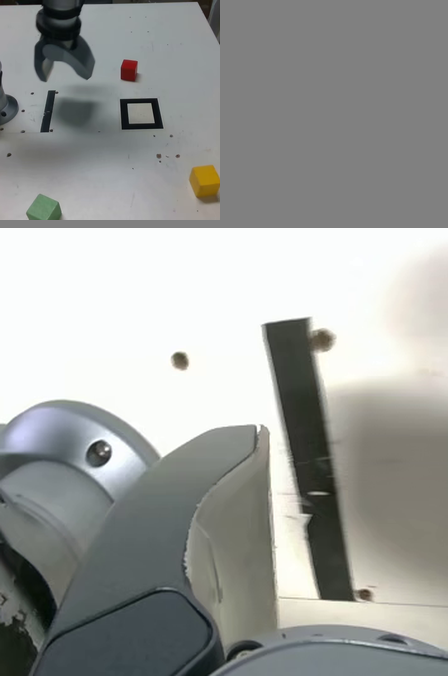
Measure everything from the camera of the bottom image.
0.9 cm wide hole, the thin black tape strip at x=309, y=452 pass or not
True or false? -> False
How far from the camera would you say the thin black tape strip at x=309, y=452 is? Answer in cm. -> 22.6 cm
